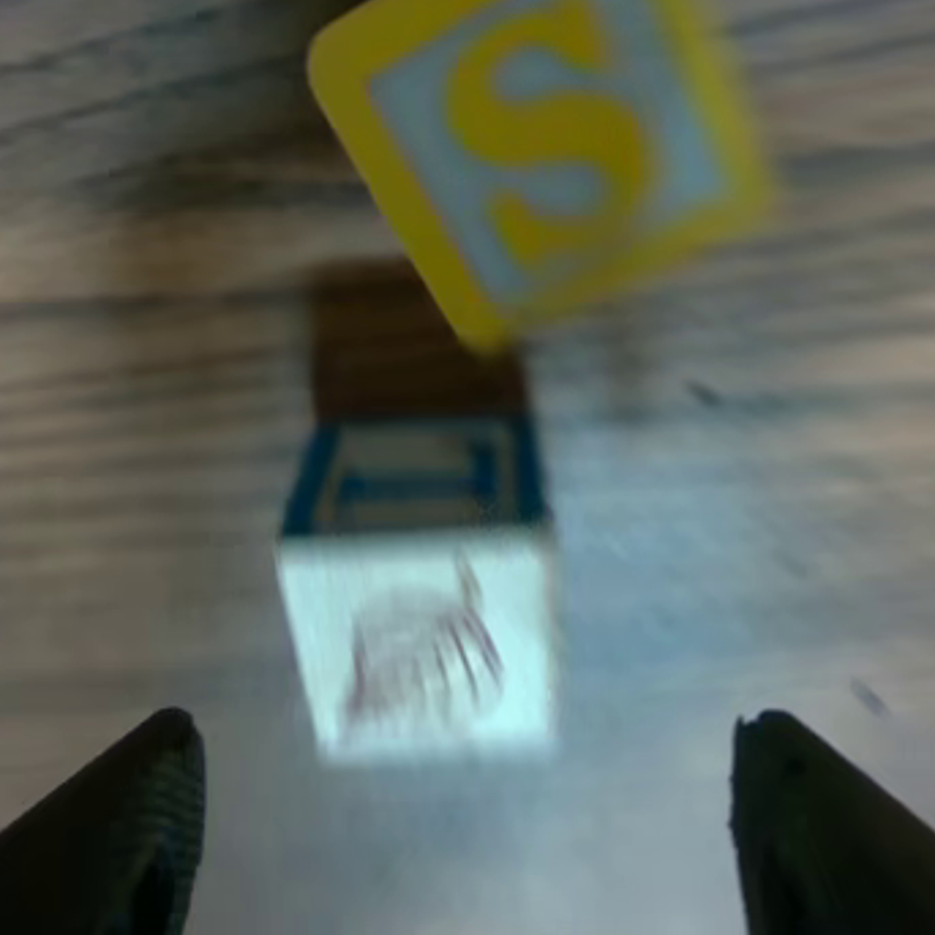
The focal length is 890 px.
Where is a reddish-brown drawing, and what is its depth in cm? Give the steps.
Location: (432, 674)
Opposite edges: (352, 649), (494, 643)
Size in pixels = sqrt((494 - 352)**2 + (649 - 643)**2) = 142 px
True size ~ 1.6 cm
Depth = focal length * true size / size in pixels = 890 * 1.6 / 142 = 10.0 cm
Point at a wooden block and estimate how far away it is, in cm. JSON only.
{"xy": [418, 538], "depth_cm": 9.3}
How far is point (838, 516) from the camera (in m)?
0.124
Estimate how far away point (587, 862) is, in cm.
16.1
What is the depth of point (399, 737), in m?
0.104
